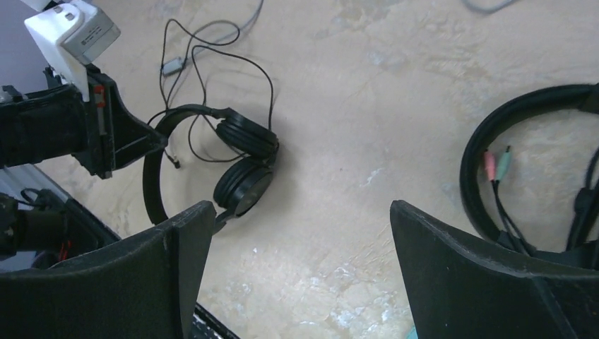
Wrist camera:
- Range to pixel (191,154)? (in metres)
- The camera is 0.43 m from pixel (191,154).
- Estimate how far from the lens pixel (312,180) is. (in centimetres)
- It's about 35 cm away.
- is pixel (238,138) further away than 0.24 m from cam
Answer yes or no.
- Yes
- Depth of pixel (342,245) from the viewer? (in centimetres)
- Pixel (342,245) sits about 32 cm away.
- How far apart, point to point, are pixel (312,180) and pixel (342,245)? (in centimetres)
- The distance is about 8 cm.
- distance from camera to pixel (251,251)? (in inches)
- Roughly 14 in from the viewpoint.
